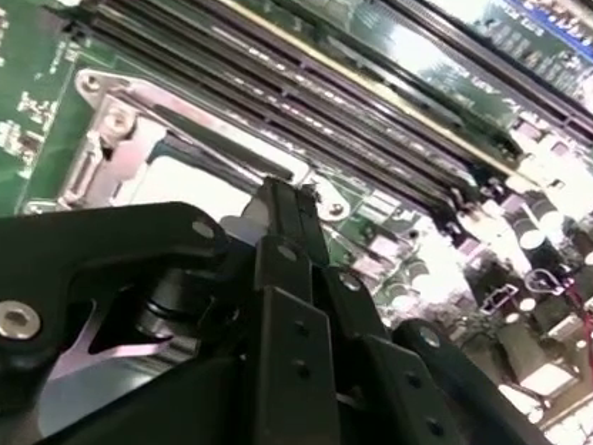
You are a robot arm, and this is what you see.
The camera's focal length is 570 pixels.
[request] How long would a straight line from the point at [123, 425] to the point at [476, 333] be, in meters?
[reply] The segment joining the point at [123, 425] and the point at [476, 333] has a length of 0.209 m.
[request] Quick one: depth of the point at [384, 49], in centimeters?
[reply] The estimated depth of the point at [384, 49] from the camera is 17.5 cm.
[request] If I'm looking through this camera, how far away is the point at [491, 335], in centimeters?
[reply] In this image, the depth of the point at [491, 335] is roughly 25.0 cm.
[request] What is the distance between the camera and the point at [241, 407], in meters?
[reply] The z-distance from the camera to the point at [241, 407] is 0.075 m.
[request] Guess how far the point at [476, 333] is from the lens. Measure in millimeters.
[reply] The point at [476, 333] is at a depth of 249 mm.
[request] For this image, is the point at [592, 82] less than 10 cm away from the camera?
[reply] no
